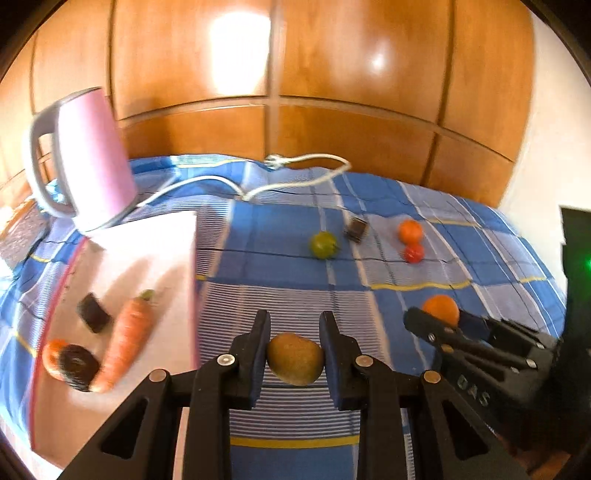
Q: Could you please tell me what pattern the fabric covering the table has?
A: Checks and stripes
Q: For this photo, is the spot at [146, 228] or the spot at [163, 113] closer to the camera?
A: spot at [146, 228]
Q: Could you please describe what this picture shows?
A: A robot gripper reaches toward a small brown round object on a covered table, with a tray of food-like items, a pink kettle and a few small round items nearby.
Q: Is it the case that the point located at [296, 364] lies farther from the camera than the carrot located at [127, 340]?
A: No
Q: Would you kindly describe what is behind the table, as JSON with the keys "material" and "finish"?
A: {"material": "wood panels", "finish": "glossy"}
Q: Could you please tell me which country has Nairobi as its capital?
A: Nairobi is the capital of Kenya.
